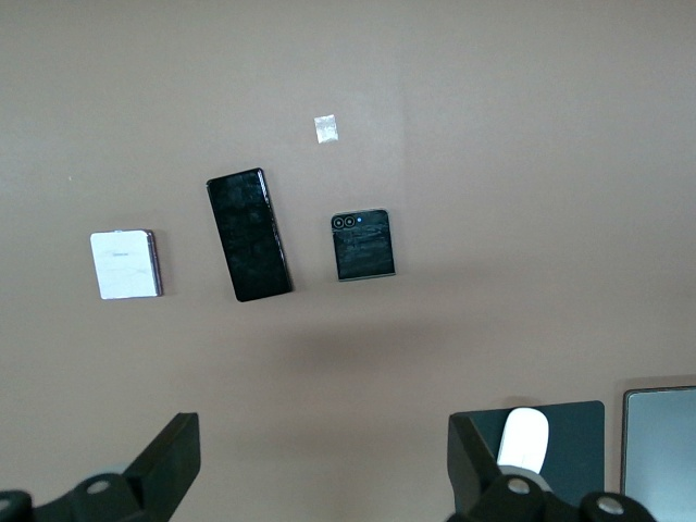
> depth of pixel [559, 63]
48.5 cm.
> What distance separates pixel [59, 434] from the camera?
58.0 cm.
> How far away from the viewer does pixel [666, 445] sit?
55.2 cm.
> How far back from the lens is pixel [160, 264]?
53.9 cm.
